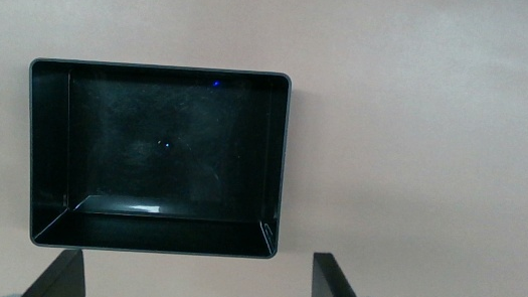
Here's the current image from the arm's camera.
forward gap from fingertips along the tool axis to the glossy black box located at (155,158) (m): 0.425
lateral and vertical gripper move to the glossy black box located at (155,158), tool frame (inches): 3.7 to the left, then 1.9 down
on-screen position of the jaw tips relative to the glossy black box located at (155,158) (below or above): below
